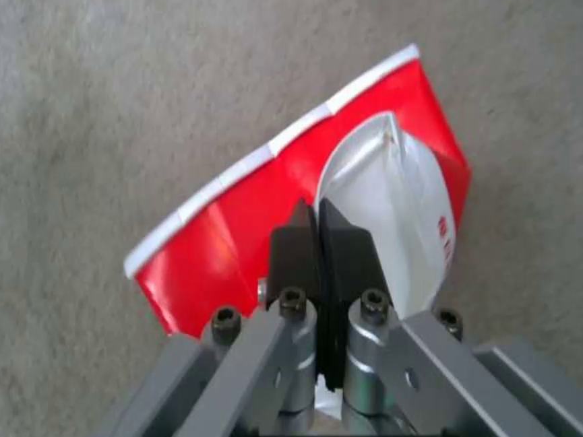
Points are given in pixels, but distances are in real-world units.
Distance of the spot at pixel (261, 73) relative to the spot at pixel (67, 402)? -> About 8 in
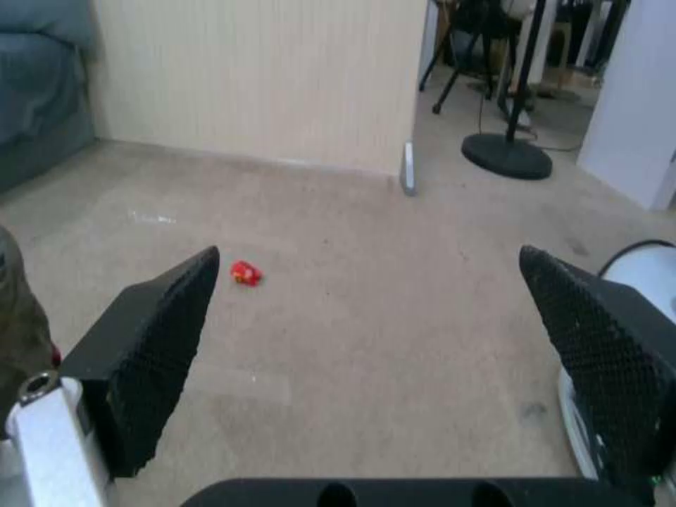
Distance of the spot at pixel (398, 433) relative to the red wrapper @ (246, 273)? -> About 17 in
